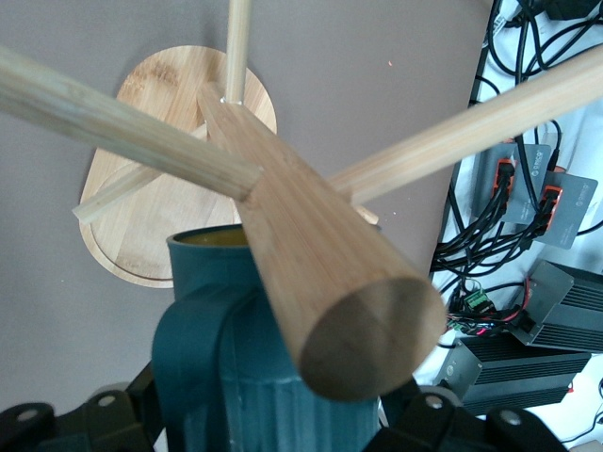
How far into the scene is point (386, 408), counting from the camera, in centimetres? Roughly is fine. 13 cm
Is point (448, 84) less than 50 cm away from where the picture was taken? Yes
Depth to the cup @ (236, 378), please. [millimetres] 104 mm
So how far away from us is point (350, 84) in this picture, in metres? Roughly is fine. 0.33 m
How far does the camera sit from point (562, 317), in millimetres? 520 mm
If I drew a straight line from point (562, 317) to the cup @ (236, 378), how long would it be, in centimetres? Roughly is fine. 58 cm
